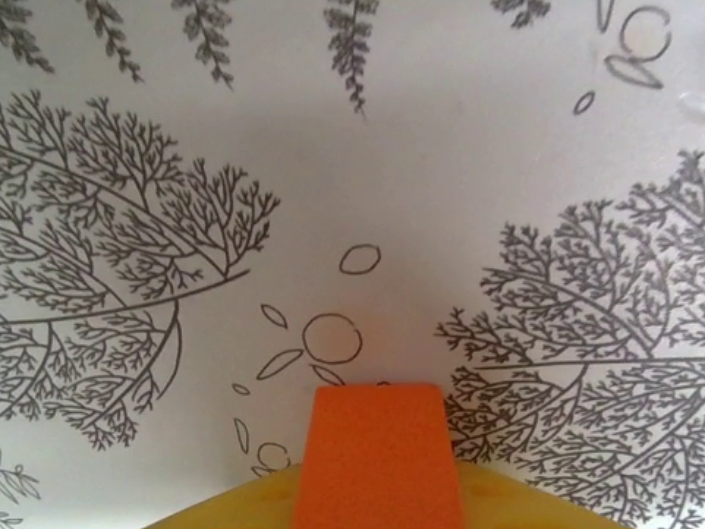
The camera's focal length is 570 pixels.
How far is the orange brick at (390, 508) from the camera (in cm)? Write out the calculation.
Physical size ≈ 2.0 cm
Edge pixels: (293, 508), (462, 508)
Apparent size = 462 − 293 = 169 px
Distance = focal length × physical size ÷ apparent size = 570 × 2.0 ÷ 169 = 6.7 cm
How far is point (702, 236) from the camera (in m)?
0.075
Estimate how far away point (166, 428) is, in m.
0.097
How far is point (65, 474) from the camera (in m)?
0.105
